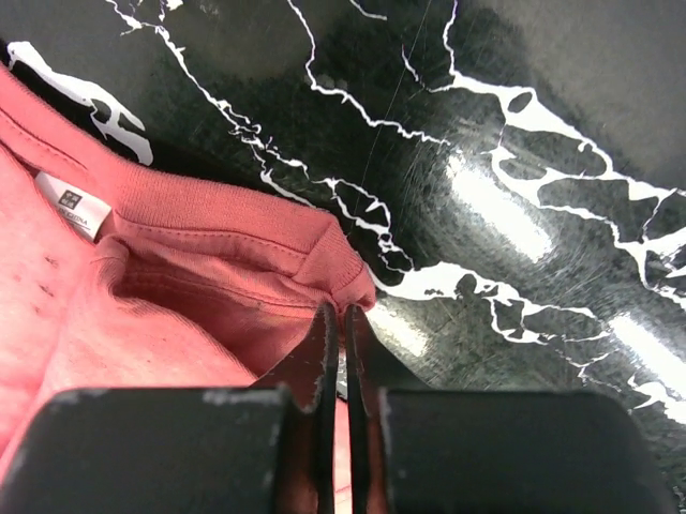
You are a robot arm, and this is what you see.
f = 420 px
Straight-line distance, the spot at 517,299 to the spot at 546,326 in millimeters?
16 mm
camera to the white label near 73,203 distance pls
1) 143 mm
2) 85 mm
1)
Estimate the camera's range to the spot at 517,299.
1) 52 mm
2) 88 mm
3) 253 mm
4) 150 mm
4)
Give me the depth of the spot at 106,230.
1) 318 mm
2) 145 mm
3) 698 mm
2)
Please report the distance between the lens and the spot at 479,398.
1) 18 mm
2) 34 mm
2)
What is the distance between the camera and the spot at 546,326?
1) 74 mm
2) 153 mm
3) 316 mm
2)
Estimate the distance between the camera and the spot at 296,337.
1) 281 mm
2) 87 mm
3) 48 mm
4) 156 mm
4)
